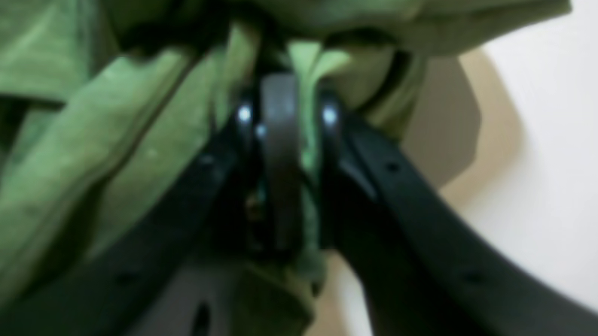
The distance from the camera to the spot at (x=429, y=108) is 18.2 centimeters.
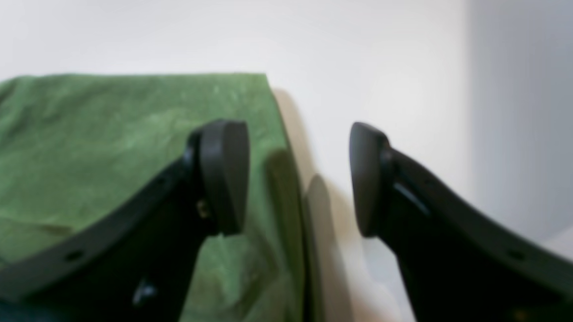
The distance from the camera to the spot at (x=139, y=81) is 15.6 centimeters.
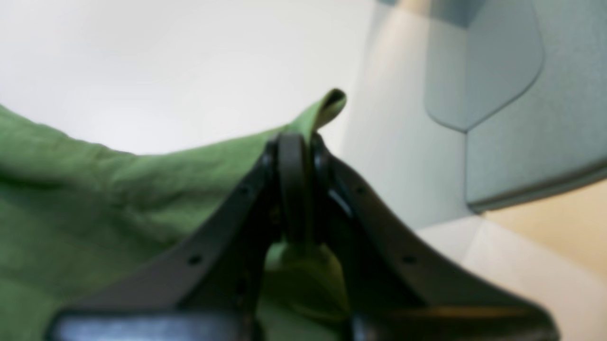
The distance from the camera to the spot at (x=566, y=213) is 30.6 centimeters.
